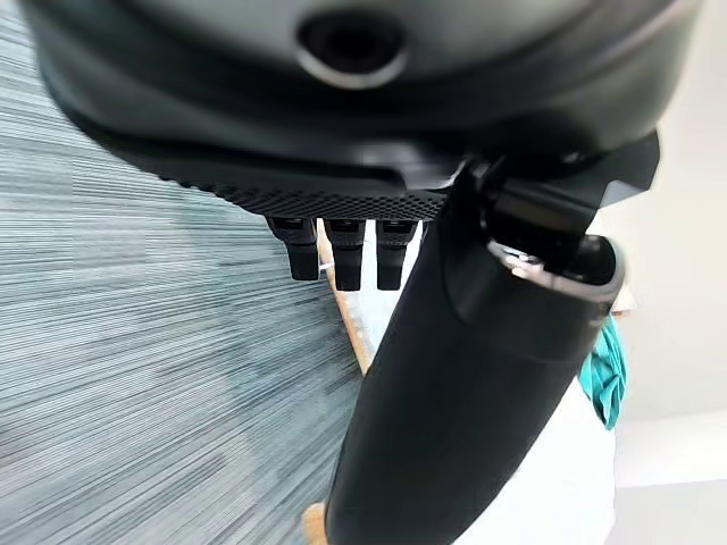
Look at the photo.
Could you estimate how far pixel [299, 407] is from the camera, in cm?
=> 85.8 cm.
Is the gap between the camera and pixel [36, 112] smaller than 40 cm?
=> No.
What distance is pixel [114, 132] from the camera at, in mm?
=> 55 mm.
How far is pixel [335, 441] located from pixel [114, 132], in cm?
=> 97.0 cm.
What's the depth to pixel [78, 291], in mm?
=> 578 mm.
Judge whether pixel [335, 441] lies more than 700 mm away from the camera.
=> Yes.
